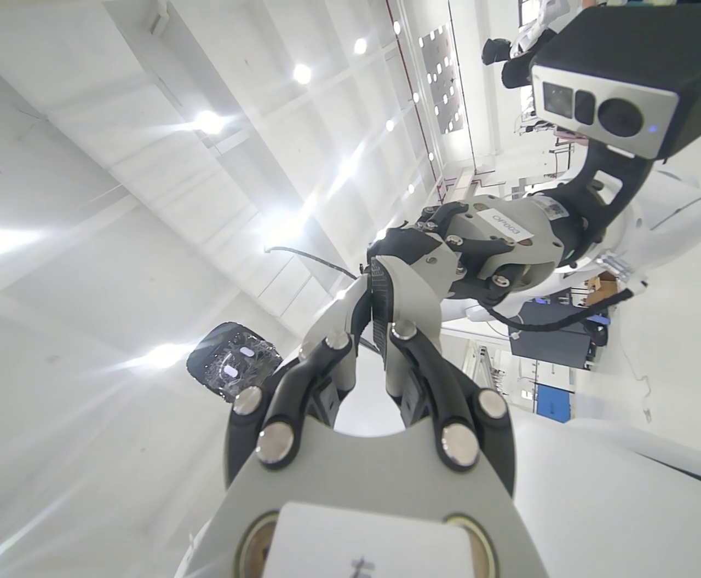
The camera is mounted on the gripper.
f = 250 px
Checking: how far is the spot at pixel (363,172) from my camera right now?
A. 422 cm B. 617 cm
B.
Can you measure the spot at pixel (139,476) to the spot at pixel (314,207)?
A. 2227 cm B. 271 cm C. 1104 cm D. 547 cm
D.
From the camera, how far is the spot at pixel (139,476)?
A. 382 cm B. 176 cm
A.
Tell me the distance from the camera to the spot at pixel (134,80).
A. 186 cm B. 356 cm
B.
